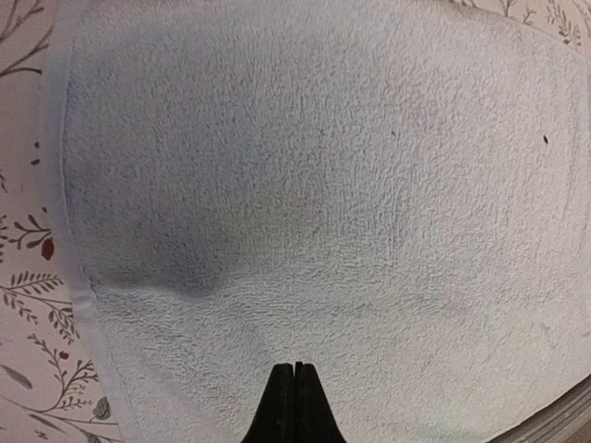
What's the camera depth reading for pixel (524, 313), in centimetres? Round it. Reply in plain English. The distance between the camera and pixel (524, 313) comes out to 17 cm.
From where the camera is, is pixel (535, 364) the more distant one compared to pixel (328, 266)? yes
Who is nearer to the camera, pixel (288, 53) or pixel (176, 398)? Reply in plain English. Between pixel (176, 398) and pixel (288, 53), the nearer to the camera turns out to be pixel (288, 53).
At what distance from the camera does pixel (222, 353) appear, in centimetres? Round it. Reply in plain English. The distance between the camera and pixel (222, 353) comes out to 14 cm.
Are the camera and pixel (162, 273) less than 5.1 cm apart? no
